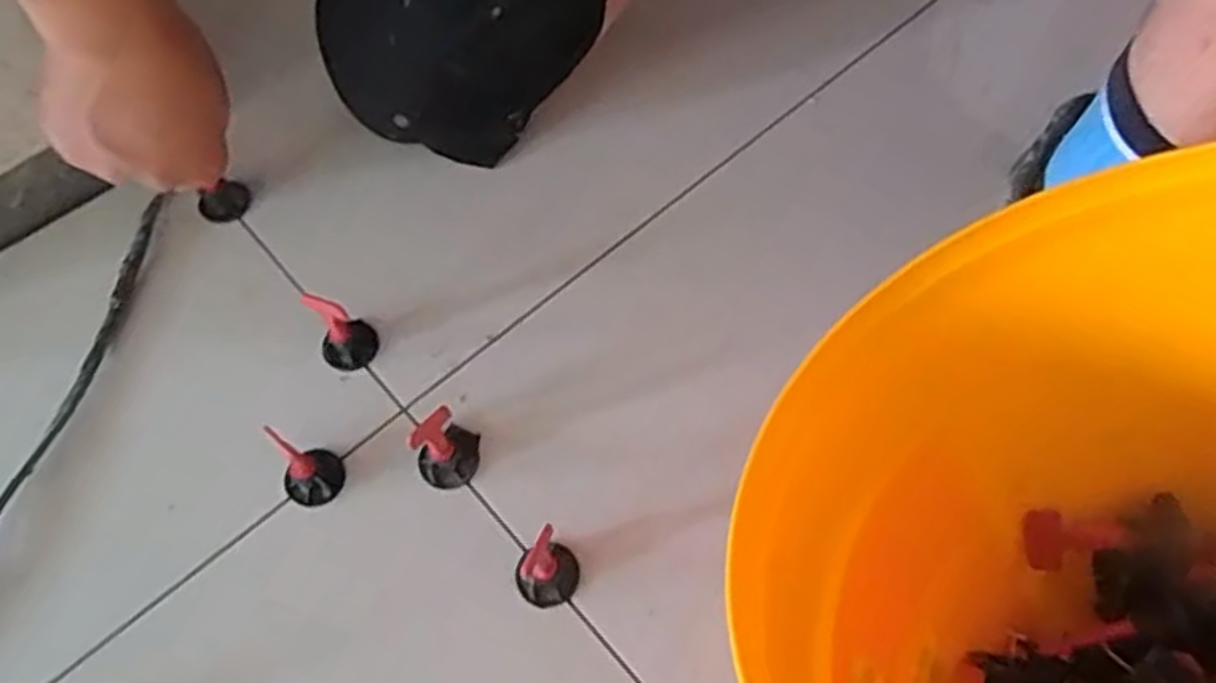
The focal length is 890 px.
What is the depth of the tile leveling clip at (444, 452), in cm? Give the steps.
Opposite edges: (415, 426), (473, 478)
True size: about 3.9 cm
Size in pixels = sqrt((473 - 415)^2 + (478 - 426)^2) = 78 px
Distance = focal length * true size / size in pixels = 890 * 3.9 / 78 = 44.5 cm
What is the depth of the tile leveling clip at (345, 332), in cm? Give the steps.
Opposite edges: (301, 301), (378, 351)
True size: about 4.9 cm
Size in pixels = sqrt((378 - 301)^2 + (351 - 301)^2) = 92 px
Distance = focal length * true size / size in pixels = 890 * 4.9 / 92 = 47.4 cm
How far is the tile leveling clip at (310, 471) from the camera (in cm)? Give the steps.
Opposite edges: (264, 431), (343, 462)
True size: about 4.2 cm
Size in pixels = sqrt((343 - 264)^2 + (462 - 431)^2) = 85 px
Distance = focal length * true size / size in pixels = 890 * 4.2 / 85 = 44.0 cm
